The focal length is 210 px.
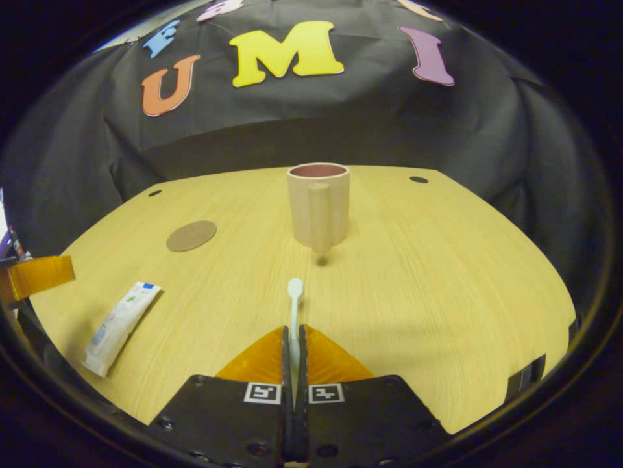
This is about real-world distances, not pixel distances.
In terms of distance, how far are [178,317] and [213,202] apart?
0.348m

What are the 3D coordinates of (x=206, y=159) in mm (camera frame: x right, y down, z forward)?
(-376, -312, 648)

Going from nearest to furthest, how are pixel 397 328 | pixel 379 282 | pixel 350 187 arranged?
pixel 397 328, pixel 379 282, pixel 350 187

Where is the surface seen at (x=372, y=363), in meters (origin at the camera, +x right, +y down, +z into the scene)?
(0.054, 0.125, 0.141)

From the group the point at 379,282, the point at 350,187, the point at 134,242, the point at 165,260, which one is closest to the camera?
the point at 379,282

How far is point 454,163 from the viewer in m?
0.571

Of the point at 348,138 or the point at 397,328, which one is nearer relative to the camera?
the point at 397,328

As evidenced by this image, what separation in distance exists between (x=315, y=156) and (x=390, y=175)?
24.9 centimetres

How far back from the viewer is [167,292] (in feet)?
0.702

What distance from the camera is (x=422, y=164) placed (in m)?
0.612

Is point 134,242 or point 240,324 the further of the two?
point 134,242

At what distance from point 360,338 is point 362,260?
11.7 cm

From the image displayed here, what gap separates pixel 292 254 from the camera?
0.909 ft

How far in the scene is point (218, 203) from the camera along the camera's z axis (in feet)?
1.486

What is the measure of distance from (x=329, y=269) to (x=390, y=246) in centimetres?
9.7

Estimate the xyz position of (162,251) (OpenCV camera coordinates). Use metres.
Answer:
(-0.255, 0.033, 0.291)

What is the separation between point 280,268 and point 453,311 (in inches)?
8.52

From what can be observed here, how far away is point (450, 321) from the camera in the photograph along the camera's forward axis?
16.3cm

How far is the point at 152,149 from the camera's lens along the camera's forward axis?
1.989 ft

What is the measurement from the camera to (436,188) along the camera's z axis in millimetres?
460

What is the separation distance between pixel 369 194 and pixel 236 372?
1.428ft

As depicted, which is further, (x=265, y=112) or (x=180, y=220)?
(x=265, y=112)

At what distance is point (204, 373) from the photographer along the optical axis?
12.9 centimetres
